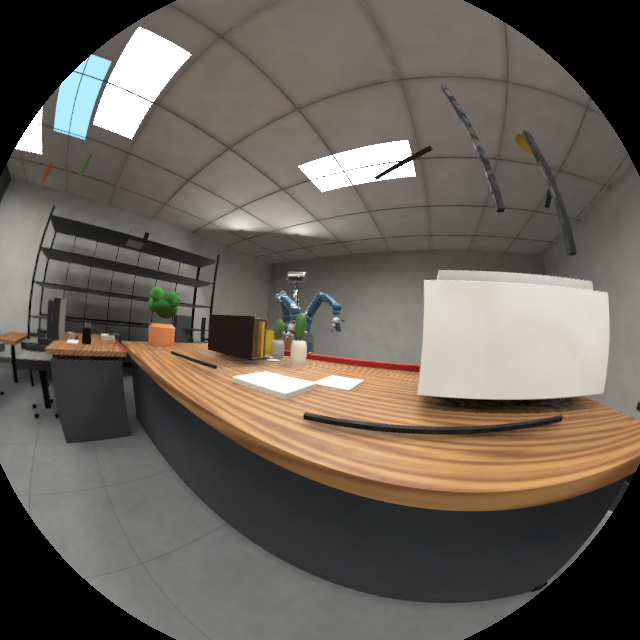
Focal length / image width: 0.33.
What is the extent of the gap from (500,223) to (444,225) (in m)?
1.141

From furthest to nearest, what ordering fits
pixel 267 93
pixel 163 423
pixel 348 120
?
pixel 348 120, pixel 267 93, pixel 163 423

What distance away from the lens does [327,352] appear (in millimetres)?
5513

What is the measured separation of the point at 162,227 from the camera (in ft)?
11.083

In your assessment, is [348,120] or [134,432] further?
[348,120]

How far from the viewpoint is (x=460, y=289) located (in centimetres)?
57.1

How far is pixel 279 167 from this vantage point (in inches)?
88.33

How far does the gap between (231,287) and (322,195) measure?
359.6 cm

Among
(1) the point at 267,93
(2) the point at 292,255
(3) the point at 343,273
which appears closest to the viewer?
(1) the point at 267,93

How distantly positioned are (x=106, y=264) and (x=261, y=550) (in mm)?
3832

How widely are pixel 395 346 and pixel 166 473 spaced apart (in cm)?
473.5

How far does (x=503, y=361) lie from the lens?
0.481 m

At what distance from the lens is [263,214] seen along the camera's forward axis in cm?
352.8

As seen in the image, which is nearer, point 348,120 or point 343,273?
point 348,120

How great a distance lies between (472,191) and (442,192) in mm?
473

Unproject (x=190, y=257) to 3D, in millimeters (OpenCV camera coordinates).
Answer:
(-2436, -1176, 3342)

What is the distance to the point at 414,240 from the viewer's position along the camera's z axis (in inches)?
160.86

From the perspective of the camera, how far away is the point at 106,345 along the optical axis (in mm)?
1141

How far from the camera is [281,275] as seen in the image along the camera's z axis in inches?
254.91

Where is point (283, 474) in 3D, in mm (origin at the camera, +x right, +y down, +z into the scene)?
(-105, 445, 490)

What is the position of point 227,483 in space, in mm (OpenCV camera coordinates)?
(-375, 662, 617)

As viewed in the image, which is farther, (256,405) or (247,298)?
(247,298)

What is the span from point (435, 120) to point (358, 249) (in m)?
3.871
